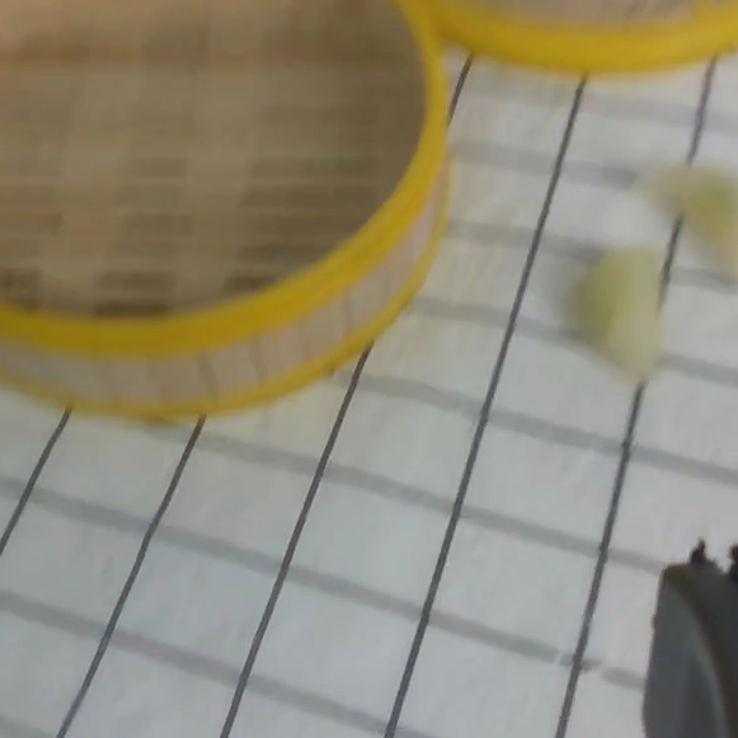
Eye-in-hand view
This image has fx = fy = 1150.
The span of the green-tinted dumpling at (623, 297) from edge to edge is 1.3 inches.
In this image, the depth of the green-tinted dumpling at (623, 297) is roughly 15.9 inches.
